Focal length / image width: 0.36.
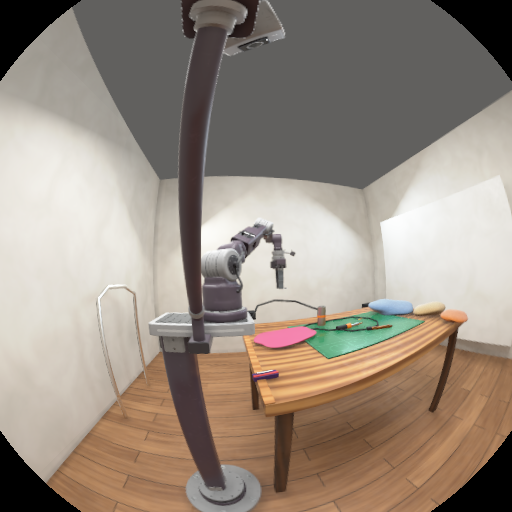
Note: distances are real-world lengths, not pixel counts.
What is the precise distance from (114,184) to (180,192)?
177.2 centimetres

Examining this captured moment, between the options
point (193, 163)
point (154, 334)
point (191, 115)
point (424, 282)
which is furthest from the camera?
point (424, 282)

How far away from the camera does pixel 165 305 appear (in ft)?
7.616

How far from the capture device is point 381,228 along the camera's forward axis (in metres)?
2.465

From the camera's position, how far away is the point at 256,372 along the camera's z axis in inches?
21.09

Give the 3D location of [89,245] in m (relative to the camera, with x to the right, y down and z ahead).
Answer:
(-1.247, -0.079, 1.005)

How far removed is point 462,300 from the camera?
1.067 metres

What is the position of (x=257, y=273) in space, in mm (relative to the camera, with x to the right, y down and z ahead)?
(21, 241, 2564)

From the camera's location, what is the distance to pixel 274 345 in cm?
79.9

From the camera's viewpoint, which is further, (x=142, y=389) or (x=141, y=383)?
(x=141, y=383)

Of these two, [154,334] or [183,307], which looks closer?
[154,334]

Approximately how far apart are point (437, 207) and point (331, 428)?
8.058 ft

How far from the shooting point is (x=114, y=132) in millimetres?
1081

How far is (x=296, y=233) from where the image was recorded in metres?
2.717

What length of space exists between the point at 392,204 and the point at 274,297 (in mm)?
2381

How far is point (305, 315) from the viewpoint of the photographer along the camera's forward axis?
8.533 feet

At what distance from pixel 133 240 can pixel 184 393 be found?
1.897 m

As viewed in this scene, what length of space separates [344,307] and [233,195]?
8.094 ft

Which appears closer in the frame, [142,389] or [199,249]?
[199,249]

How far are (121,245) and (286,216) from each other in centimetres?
221.1

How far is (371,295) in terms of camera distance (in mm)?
2820

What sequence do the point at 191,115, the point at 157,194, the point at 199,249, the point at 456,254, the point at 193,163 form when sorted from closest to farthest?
the point at 191,115 → the point at 193,163 → the point at 199,249 → the point at 456,254 → the point at 157,194

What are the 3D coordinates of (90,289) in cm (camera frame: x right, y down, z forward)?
(-123.7, 25.0, 99.3)
